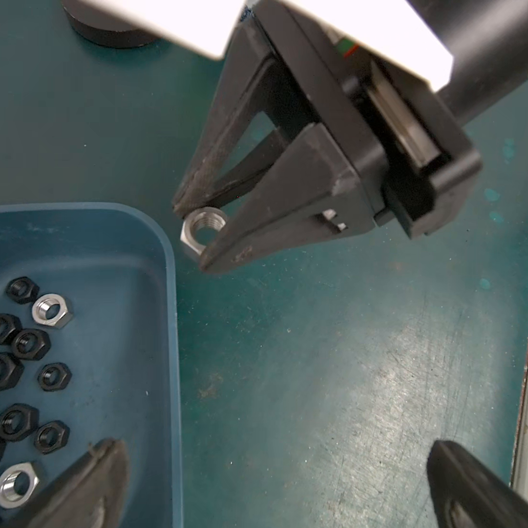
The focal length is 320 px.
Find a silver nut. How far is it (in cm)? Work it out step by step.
Position in the image: (49, 301)
Endpoints: (32, 306), (72, 314)
Apparent span = √((72 − 32)² + (314 − 306)²) = 41 px
Actual span ≈ 2.9 cm
Depth = focal length × actual span / apparent span = 320 × 2.9 / 41 = 22.6 cm
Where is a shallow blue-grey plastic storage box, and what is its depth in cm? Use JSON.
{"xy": [93, 251], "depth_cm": 26.4}
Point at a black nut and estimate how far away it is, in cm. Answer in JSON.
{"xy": [17, 422], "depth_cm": 22.4}
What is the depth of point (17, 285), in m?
0.250
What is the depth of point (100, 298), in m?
0.262
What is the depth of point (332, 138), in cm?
10.0
